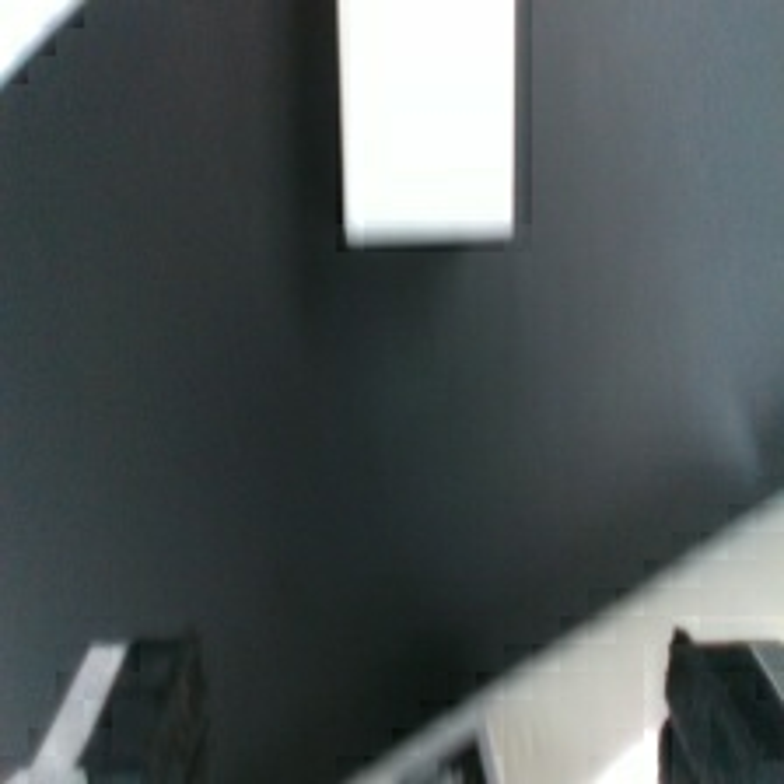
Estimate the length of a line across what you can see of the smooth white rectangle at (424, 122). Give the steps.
Actual size ≈ 3.0 cm
Endpoints: (341, 122), (512, 122)
Size in the image = 512 - 341 = 171 px
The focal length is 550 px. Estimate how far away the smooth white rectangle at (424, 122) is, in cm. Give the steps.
Distance from the camera = focal length · actual size / size in the image = 550 · 3.0 / 171 = 9.6 cm
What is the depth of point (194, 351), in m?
0.128
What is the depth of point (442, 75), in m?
0.096
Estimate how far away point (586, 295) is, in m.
0.133
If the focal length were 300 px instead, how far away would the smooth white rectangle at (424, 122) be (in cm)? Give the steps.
Distance from the camera = focal length · actual size / size in the image = 300 · 3.0 / 171 = 5.3 cm
